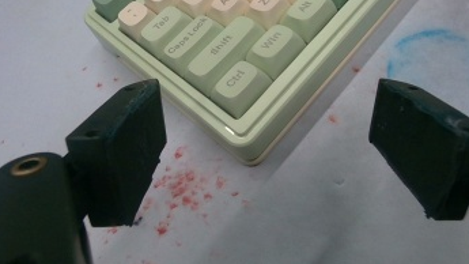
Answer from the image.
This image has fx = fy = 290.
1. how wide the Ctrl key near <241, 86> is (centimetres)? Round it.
2 cm, roughly.
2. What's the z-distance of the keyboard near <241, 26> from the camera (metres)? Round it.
Roughly 0.13 m.
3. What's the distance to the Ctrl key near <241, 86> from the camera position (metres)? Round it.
The depth is 0.12 m.
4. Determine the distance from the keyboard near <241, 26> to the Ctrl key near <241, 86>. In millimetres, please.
It comes to 32 mm.
